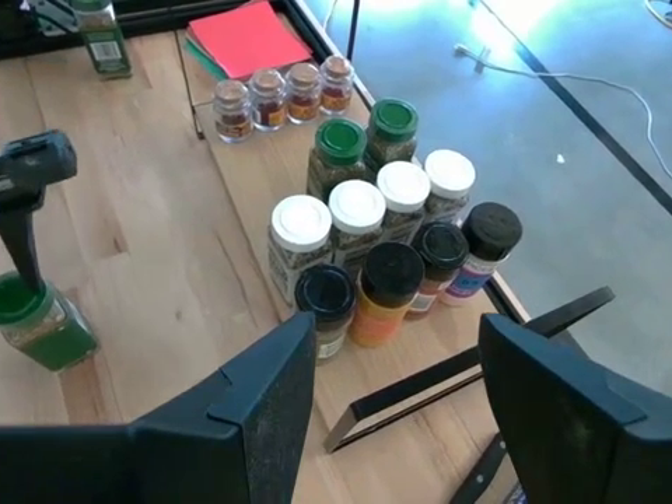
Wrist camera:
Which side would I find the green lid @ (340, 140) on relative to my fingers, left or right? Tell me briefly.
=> Left, as far as I can tell.
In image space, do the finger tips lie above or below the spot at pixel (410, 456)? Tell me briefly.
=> In the picture, the finger tips are above the spot at pixel (410, 456).
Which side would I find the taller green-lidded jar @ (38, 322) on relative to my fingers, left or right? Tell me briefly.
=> Left, as far as I can tell.
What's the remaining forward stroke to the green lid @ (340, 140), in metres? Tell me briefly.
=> Approximately 0.299 m.
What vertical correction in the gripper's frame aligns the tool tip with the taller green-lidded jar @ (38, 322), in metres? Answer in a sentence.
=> Move the gripper 0.109 m down.
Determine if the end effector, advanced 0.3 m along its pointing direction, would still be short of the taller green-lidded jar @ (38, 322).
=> no
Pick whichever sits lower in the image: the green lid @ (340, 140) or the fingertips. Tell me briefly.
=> In the image, the fingertips appear lower than the green lid @ (340, 140).
